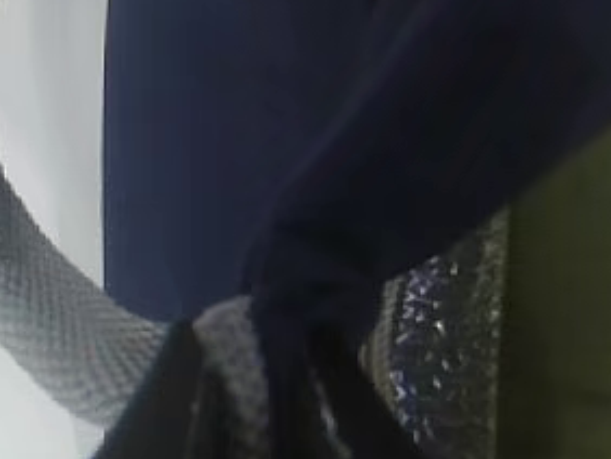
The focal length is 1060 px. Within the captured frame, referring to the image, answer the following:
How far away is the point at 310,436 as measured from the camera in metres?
0.09

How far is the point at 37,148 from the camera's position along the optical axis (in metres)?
0.26

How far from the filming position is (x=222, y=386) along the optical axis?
102 millimetres

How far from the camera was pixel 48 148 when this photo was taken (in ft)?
0.86
